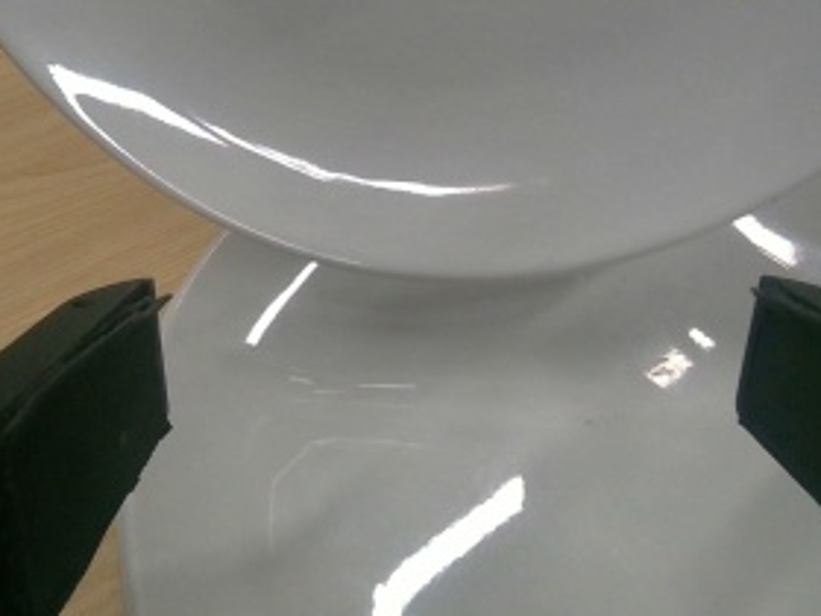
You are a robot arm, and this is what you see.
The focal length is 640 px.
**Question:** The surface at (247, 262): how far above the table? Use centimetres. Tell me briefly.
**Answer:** Measured up from the table, the surface at (247, 262) is at 2.0 cm.

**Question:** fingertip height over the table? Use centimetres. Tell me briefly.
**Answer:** The tool tip's height over the table is 5.3 cm.

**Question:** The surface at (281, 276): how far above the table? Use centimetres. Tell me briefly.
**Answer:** The surface at (281, 276) is 1.5 cm above the table.

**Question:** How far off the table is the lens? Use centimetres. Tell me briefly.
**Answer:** The camera is 14.2 cm above the table.

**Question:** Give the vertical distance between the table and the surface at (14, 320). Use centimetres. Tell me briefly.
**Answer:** The surface at (14, 320) is 0.0 cm above the table.

